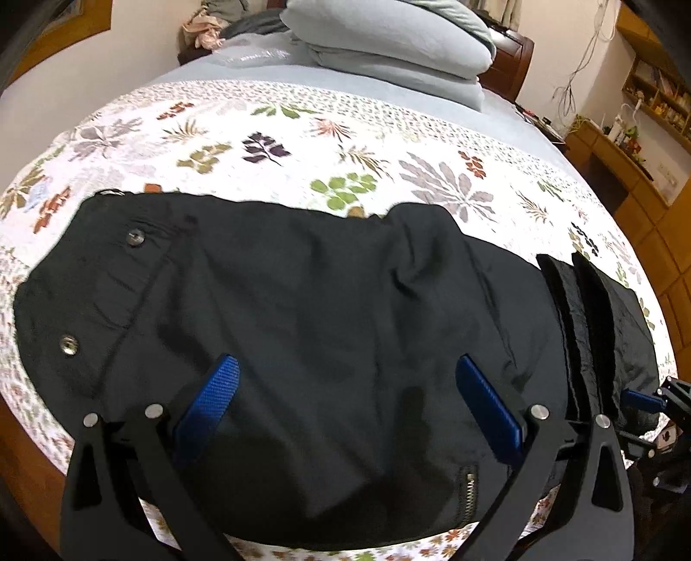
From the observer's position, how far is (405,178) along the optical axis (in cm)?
32.3

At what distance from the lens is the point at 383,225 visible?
6.87 inches

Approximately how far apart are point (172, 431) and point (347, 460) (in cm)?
8.9

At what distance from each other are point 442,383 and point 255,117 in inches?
17.41

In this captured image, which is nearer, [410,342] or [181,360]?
[181,360]

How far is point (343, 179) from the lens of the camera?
0.285 meters

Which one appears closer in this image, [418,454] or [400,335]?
[418,454]

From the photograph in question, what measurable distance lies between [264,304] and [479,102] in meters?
0.987

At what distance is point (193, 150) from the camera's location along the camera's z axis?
269 mm

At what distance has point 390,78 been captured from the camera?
0.647 metres

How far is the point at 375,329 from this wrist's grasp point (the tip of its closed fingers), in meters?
0.023

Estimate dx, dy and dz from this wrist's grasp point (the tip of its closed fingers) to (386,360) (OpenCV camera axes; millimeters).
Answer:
(22, 7, 9)

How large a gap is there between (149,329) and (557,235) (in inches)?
19.97

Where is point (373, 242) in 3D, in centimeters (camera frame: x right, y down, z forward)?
(1.7, -2.6, 16.4)

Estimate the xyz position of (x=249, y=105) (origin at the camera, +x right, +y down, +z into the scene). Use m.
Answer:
(-0.178, -0.326, 0.383)

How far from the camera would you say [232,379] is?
9.9 cm

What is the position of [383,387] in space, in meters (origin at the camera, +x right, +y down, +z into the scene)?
(0.020, 0.055, 0.133)

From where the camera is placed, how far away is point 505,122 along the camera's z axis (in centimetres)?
72.5

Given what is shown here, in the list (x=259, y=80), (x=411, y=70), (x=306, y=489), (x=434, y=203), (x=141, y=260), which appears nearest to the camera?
(x=306, y=489)

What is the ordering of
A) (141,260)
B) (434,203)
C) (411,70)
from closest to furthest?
1. (141,260)
2. (434,203)
3. (411,70)

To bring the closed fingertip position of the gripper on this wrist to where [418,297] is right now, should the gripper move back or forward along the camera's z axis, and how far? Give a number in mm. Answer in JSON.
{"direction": "forward", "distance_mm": 28}

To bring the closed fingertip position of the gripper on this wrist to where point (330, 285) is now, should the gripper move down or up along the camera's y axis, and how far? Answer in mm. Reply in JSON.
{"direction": "up", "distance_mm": 34}

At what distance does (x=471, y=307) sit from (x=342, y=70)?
0.862 m

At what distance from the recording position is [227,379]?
0.313 ft

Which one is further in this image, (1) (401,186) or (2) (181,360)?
(1) (401,186)

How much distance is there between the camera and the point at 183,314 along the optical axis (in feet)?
0.387

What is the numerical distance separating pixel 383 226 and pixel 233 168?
0.197 meters
